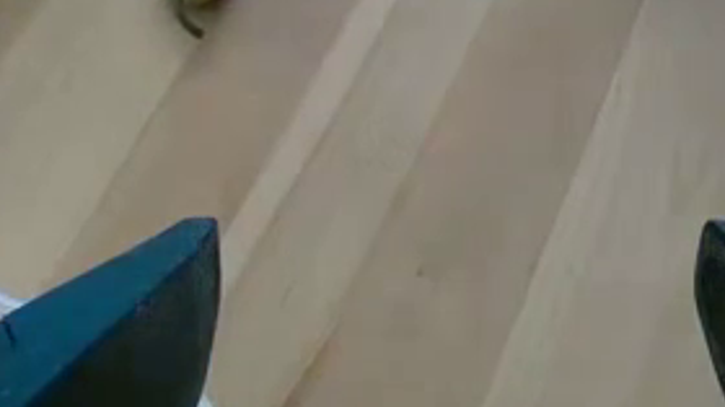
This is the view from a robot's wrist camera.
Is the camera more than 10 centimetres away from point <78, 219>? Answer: yes
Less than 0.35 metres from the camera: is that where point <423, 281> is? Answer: yes
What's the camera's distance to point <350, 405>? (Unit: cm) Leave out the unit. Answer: 24.6
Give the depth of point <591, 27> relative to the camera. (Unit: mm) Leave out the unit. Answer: 276
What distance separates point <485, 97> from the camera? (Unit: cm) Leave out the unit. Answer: 27.4
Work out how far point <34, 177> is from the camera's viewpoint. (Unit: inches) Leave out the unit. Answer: 11.5
